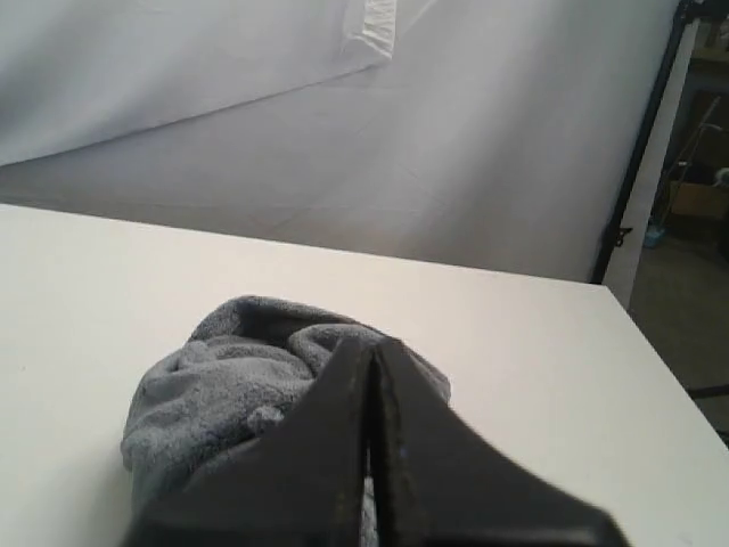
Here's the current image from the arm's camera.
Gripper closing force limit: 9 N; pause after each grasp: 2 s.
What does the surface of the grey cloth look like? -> It looks soft and fuzzy, with many folds and wrinkles.
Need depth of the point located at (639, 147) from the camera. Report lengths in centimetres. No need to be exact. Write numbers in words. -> One hundred five centimetres.
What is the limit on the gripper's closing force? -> The gripper's closing force limit is 9 N.
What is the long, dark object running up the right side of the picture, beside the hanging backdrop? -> A dark pole
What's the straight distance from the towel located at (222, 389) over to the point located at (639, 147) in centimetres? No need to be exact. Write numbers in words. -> One hundred one centimetres.
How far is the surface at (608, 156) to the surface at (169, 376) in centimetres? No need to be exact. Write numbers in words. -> Ninety-eight centimetres.
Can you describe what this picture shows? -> A crumpled grey towel lies on a white table behind a dark gripper, with a pale sheet hanging in the background.
